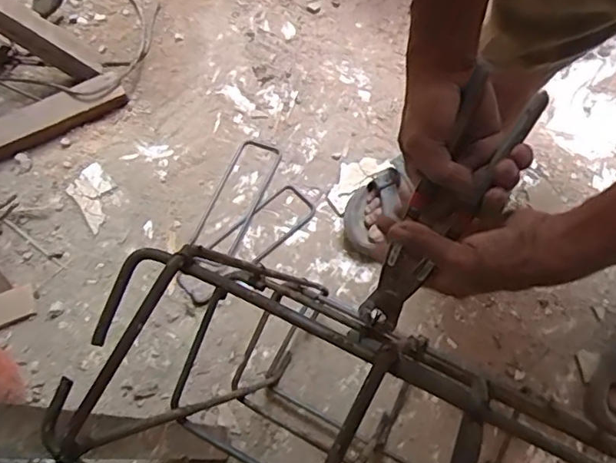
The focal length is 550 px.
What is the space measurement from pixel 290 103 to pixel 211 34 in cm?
23.2

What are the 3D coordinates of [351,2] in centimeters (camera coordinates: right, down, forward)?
(8.7, -45.7, 110.8)

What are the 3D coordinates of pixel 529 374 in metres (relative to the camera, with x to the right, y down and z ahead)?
(0.313, 0.202, 0.784)

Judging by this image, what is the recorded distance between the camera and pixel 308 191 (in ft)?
3.056

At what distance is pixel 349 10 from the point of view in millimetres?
1103

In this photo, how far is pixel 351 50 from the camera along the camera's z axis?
1.064 metres

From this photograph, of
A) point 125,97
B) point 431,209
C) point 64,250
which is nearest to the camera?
point 431,209

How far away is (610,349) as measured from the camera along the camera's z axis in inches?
31.11

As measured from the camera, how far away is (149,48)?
1069 mm

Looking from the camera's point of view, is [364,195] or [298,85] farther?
[298,85]

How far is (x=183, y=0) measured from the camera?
1129 millimetres

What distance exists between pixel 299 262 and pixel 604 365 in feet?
1.522

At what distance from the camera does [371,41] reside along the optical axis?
1.062 metres

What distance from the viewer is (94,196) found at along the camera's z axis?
0.937m

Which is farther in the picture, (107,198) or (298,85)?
(298,85)

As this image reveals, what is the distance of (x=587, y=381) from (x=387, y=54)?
0.649 meters

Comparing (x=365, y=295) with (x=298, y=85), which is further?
(x=298, y=85)

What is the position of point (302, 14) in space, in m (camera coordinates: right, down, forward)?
(-0.011, -0.434, 1.112)

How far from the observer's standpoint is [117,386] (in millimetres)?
789

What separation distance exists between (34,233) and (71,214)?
66 millimetres

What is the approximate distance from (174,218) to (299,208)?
0.206 meters

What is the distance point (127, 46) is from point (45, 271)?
0.476 meters

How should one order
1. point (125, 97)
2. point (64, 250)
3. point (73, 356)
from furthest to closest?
1. point (125, 97)
2. point (64, 250)
3. point (73, 356)
